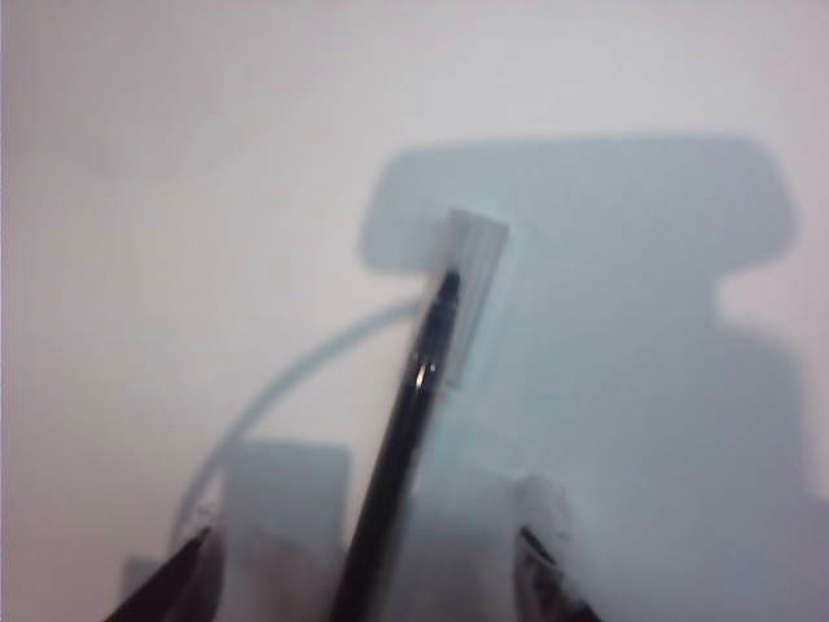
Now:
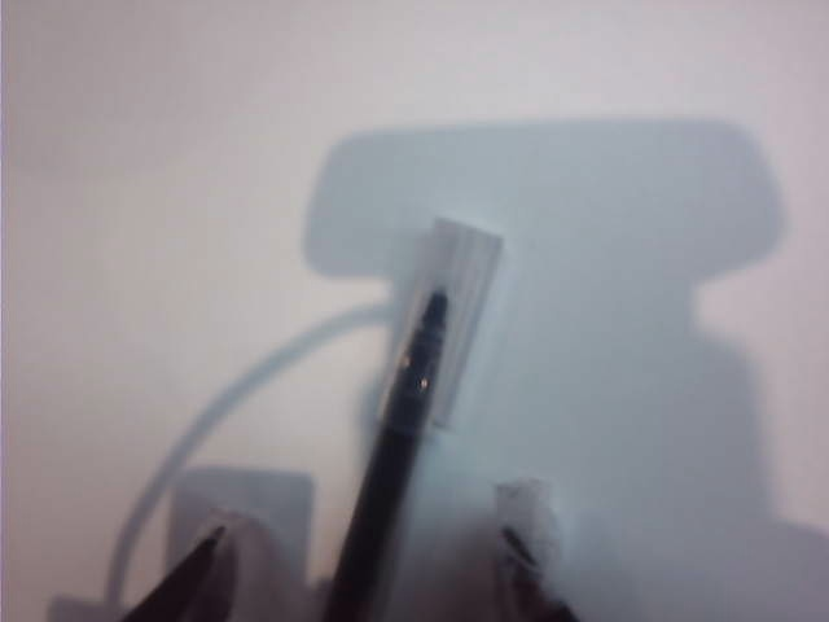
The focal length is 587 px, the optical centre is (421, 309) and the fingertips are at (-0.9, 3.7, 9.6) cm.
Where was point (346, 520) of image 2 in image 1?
[365, 488]
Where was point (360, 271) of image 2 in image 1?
[403, 263]
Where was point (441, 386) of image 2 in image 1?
[453, 352]
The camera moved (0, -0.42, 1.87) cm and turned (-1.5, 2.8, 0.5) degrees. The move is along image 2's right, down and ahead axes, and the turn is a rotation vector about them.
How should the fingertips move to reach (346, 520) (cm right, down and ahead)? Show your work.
In image 1: (365, 488)
Lens distortion: small
Corrected for the turn = (365, 488) rotated by (1.5, -2.8, -0.5) degrees = (338, 473)
Disparity in y = 473 - 520 = -47 px
Pixels from centre = 473 - 309 = 164 px
Depth = (focal length * move down - pixels from centre * move ahead) / disparity = (587 * (-0.42) - 164 * 1.87) / (-47) = (-246.54 - 306.68) / (-47) = -553.22 / (-47) = 11.8 cm
Right of the camera = (x - centre x) * depth / focal length = (346 - 421) * 11.8 / 587 = -1.5 cm
Down from the camera = (y - centre y) * depth / focal length = (520 - 309) * 11.8 / 587 = 4.2 cm
From the fingertips = (right, down, depth) - fingertips = (-1.5, 4.2, 11.8) - (-0.9, 3.7, 9.6) = (-0.6, 0.5, 2.2) cm
Is that point where the fingertips would close? no
